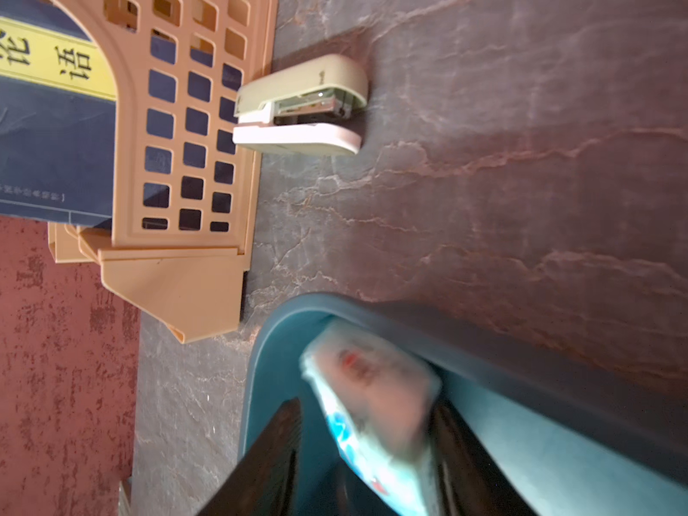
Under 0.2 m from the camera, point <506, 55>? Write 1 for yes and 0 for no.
1
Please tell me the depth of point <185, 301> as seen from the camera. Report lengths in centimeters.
21.6 cm
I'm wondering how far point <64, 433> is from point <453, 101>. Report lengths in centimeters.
68.8 cm
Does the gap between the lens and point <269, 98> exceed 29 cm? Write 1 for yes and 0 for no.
0
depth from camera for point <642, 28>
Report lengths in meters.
0.086 m
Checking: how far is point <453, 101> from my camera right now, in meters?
0.128 m
